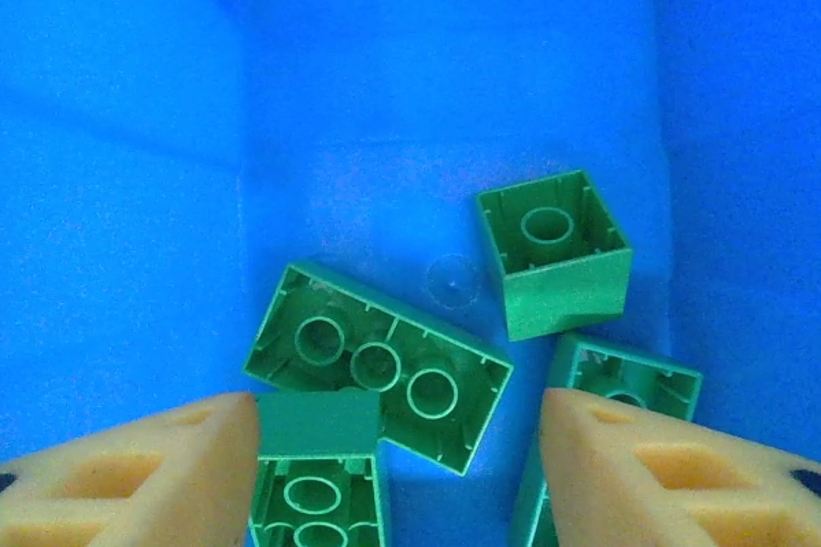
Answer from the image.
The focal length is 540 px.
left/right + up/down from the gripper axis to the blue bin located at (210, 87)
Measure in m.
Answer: left by 0.048 meters, up by 0.043 meters
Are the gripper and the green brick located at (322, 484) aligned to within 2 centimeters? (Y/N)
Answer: N
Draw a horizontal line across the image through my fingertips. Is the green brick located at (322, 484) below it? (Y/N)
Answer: Y
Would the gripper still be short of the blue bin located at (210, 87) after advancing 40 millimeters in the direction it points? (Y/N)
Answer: Y
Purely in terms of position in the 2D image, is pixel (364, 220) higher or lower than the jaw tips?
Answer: higher
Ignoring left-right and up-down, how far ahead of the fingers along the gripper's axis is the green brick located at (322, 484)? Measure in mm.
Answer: 19 millimeters
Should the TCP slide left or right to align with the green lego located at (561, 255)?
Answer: right
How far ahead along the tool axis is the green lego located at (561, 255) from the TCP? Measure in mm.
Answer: 51 millimeters
